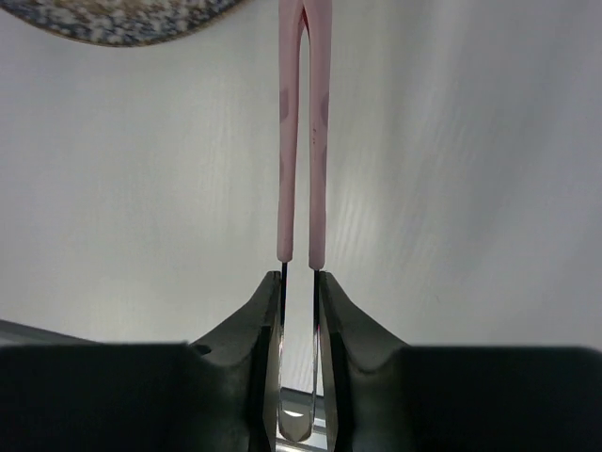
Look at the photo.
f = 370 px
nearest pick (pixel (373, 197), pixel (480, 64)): pixel (480, 64)
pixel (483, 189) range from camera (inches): 9
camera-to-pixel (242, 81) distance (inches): 8
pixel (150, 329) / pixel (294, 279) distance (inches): 5
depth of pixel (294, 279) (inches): 11
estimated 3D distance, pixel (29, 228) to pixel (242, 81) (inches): 8
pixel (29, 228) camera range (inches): 11
